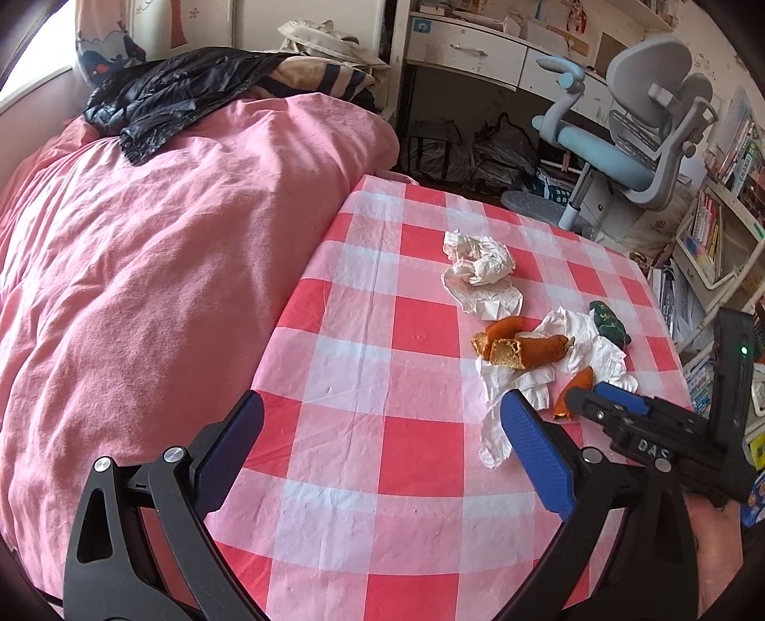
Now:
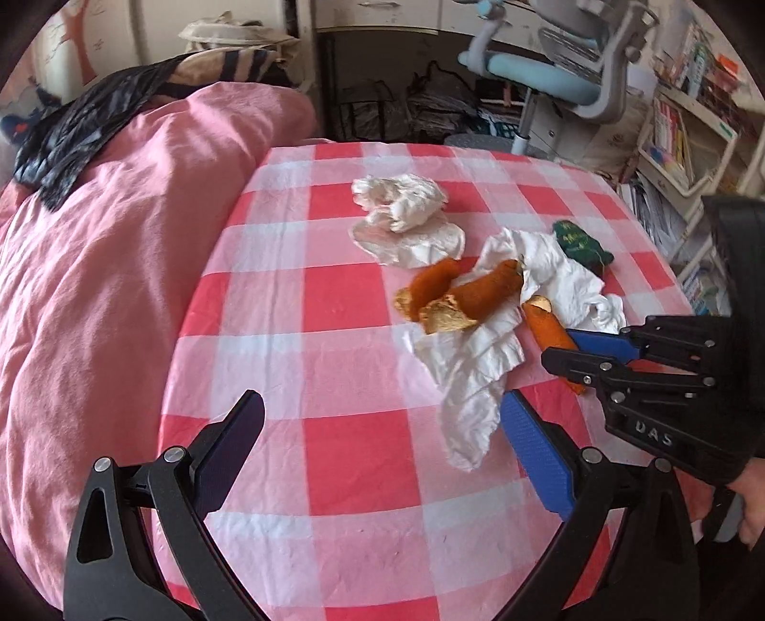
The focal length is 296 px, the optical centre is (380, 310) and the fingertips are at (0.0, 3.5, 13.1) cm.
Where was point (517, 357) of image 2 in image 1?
[544, 403]
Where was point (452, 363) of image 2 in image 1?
[502, 389]
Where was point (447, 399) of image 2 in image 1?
[491, 412]
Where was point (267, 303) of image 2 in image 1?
[364, 318]
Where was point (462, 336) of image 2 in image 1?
[513, 374]
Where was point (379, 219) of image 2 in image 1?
[462, 272]
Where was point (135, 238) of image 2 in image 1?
[241, 224]
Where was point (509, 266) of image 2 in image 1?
[561, 340]
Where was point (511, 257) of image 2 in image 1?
[562, 332]
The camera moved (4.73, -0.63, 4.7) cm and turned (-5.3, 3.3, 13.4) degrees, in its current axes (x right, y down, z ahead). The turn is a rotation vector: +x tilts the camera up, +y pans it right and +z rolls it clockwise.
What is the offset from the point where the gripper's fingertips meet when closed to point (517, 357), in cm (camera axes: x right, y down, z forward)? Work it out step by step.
Match in image 1: (544, 403)
Lens distortion: too large to triangulate
Depth by eye: about 16.2 cm
Right of the camera: about 8.2 cm
Down from the camera: about 2.8 cm
Offset = (right, down, depth) - fingertips = (8.2, 2.8, 16.2) - (0.0, 3.5, 13.1) = (8.2, -0.7, 3.1) cm
Would the fingertips close on that exact spot? no
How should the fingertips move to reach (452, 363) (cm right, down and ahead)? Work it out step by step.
Match in image 1: (502, 389)
Lens distortion: too large to triangulate
Depth by eye: about 15.1 cm
Right of the camera: about 3.8 cm
Down from the camera: about 2.8 cm
Offset = (right, down, depth) - fingertips = (3.8, 2.8, 15.1) - (0.0, 3.5, 13.1) = (3.8, -0.7, 2.0) cm
Would the fingertips close on that exact spot? no
